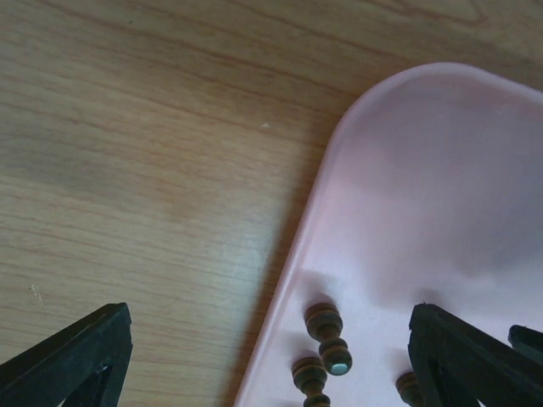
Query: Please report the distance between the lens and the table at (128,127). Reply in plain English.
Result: The distance between the lens and the table at (128,127) is 0.109 m.
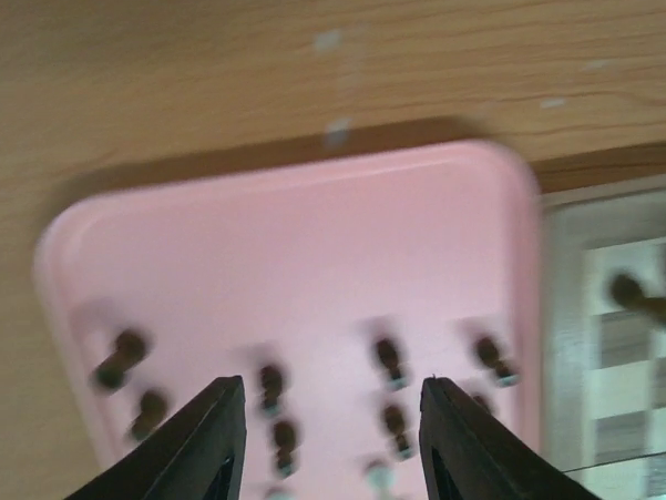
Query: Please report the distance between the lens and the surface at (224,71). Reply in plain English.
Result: The distance between the lens and the surface at (224,71) is 0.181 m.
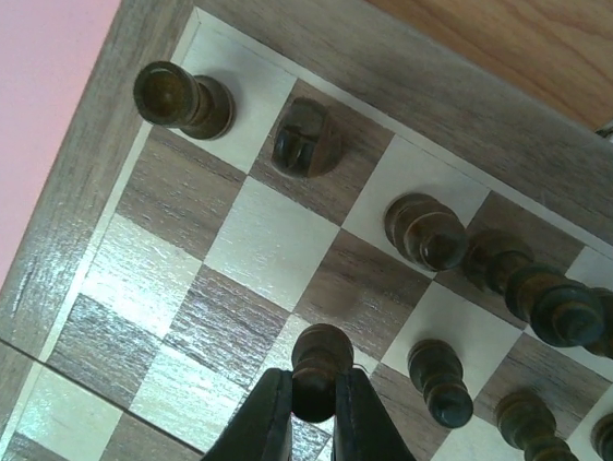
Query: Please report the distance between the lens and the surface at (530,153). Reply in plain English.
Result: The distance between the lens and the surface at (530,153) is 0.114 m.
